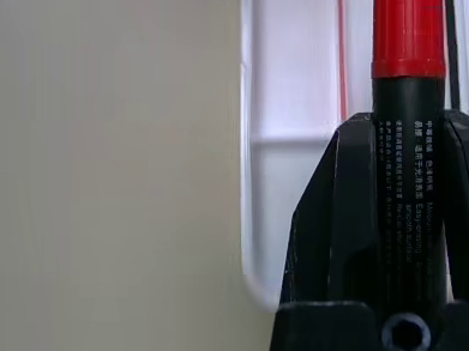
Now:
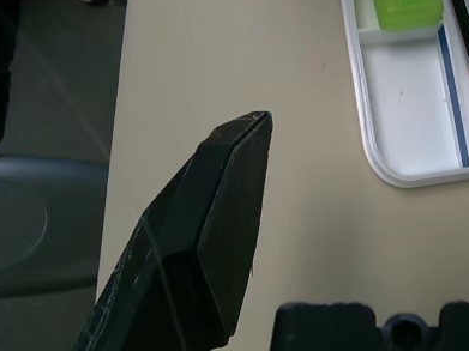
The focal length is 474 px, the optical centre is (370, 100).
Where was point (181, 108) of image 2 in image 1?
[33, 197]
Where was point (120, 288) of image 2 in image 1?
on the gripper
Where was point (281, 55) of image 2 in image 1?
[162, 145]
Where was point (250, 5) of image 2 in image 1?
[133, 80]
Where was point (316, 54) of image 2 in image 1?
[203, 148]
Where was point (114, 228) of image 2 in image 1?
out of view
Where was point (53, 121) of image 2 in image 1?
out of view
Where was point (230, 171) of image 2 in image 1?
on the gripper
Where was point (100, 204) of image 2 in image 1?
out of view
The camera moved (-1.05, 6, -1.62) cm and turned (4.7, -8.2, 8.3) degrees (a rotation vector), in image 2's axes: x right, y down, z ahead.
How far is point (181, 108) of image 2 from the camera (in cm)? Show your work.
Match in image 1: (33, 197)
Lens distortion: too large to triangulate
Estimated depth ≈ 19.1 cm
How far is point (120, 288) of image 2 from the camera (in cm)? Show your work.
Match in image 1: it moves with the camera, so can't triangulate
Estimated depth ≈ 6.9 cm
